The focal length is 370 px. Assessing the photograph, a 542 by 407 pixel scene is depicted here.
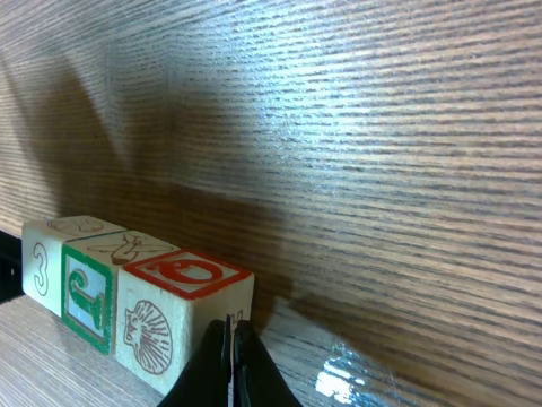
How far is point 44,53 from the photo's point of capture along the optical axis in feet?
0.55

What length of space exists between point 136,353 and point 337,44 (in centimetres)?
9.7

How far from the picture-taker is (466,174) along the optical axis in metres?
0.08

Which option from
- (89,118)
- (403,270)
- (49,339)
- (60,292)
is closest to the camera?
(403,270)

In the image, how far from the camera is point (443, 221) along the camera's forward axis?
3.45 inches

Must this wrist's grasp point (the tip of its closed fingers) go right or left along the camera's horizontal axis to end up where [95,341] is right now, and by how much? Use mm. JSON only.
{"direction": "left", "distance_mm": 43}

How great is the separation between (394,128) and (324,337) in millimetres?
59

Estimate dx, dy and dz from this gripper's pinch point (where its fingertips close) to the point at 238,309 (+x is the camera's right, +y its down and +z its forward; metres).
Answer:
(0.001, -0.004, 0.012)

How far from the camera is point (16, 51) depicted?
182mm

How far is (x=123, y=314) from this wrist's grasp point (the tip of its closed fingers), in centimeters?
3.1

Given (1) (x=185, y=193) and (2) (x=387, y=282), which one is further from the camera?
(1) (x=185, y=193)

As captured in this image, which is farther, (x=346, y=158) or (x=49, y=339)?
(x=49, y=339)

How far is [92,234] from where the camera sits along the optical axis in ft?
0.41

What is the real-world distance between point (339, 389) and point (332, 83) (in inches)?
3.29

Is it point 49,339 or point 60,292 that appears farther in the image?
point 49,339

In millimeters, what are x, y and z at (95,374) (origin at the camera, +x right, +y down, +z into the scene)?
(-85, 83, 169)

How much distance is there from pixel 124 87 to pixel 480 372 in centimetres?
14.4

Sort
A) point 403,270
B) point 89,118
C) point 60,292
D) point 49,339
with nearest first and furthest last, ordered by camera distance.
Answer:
point 403,270 → point 60,292 → point 89,118 → point 49,339

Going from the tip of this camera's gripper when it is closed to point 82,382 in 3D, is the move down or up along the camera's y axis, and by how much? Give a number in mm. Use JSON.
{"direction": "down", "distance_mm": 57}

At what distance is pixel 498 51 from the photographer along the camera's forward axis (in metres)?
0.08

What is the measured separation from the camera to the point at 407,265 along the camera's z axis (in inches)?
3.64

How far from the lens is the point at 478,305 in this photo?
0.281 ft

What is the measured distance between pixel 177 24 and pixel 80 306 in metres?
0.10

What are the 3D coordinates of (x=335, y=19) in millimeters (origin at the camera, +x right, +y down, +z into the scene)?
(16, -47, 95)

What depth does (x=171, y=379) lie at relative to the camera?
91 mm

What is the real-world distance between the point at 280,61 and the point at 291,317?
74mm

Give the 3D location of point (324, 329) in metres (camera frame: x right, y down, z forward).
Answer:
(0.015, 0.035, 0.105)
